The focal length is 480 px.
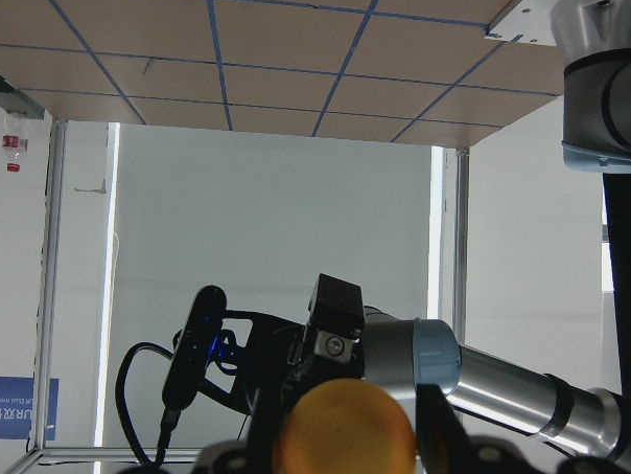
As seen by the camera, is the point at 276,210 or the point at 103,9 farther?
the point at 276,210

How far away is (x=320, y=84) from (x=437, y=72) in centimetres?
24.1

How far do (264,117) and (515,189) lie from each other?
160.9 centimetres

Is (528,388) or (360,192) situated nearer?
(528,388)

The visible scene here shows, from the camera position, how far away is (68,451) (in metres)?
1.264

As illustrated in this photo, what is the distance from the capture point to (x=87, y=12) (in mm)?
752

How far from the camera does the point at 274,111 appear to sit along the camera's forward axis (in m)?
1.204

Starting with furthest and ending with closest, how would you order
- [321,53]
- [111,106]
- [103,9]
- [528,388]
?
1. [111,106]
2. [321,53]
3. [103,9]
4. [528,388]

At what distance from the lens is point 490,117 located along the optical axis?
1212 mm

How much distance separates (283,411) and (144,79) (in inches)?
40.15

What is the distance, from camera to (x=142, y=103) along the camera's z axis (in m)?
1.178

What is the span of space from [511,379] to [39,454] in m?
1.187

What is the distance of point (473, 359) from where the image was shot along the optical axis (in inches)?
22.42

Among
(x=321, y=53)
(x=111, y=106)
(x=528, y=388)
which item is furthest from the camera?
(x=111, y=106)

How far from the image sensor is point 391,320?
46.6 cm

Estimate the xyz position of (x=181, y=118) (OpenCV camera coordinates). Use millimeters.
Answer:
(-357, -314, 1285)

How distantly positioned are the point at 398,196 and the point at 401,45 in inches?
59.16

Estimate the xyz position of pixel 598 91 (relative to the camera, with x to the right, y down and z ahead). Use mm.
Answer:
(356, -183, 603)

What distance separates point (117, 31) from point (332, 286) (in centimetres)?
73.5

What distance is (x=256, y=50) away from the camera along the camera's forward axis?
874 millimetres

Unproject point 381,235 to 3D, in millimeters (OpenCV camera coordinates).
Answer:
(316, -5, 2300)

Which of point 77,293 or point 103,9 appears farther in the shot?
point 77,293

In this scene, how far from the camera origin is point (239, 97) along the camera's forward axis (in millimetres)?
1116
